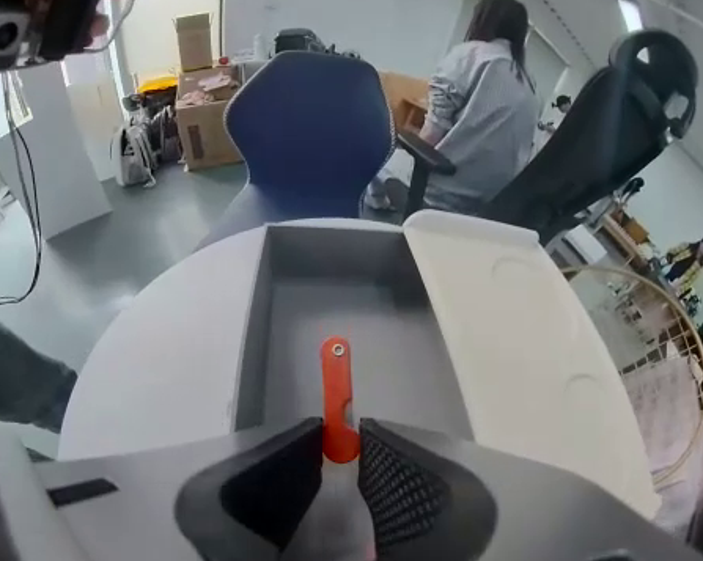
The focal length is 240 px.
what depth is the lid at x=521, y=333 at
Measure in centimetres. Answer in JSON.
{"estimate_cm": 12.5}

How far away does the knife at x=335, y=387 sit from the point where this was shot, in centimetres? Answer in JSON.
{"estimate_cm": 10.2}

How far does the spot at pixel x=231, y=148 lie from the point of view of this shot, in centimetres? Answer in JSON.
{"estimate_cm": 150.7}

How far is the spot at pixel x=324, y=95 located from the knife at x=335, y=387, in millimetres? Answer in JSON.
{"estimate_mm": 674}

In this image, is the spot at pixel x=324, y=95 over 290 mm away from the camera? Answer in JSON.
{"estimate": true}

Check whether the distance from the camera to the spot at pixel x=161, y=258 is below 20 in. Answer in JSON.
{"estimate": false}

